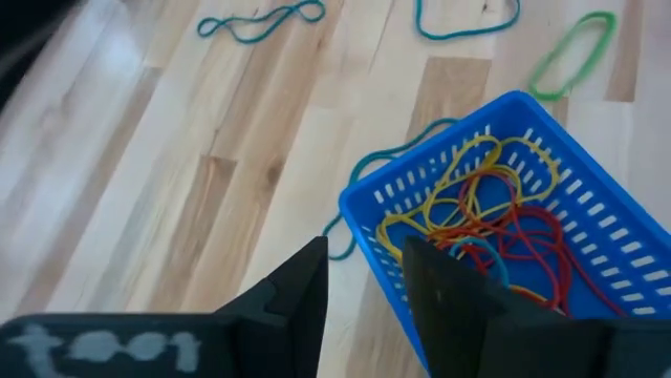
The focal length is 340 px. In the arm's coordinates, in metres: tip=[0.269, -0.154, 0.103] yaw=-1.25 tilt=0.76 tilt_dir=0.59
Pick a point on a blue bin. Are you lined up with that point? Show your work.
Blue bin: pixel (514, 222)
Where the gripper would land if it went straight down: (388, 275)
Gap right in the picture ≈ 0.070 m
Gap up in the picture ≈ 0.035 m
Picture right, in the arm's axes = (cos(yaw), sin(yaw)) = (cos(-1.25), sin(-1.25)) = (0.315, -0.949)
Picture up, in the arm's axes = (-sin(yaw), cos(yaw)) = (0.949, 0.315)
Move = gap right × picture right + gap up × picture up = 0.070 × (0.315, -0.949) + 0.035 × (0.949, 0.315) = (0.055, -0.055) m
Goal = tip + move = (0.269, -0.154) + (0.055, -0.055) = (0.324, -0.209) m
Length of the move = √(0.055² + (-0.055)²) = 0.078 m
Lined up (within 0.02 m)? 0.078 ≥ 0.02, so no
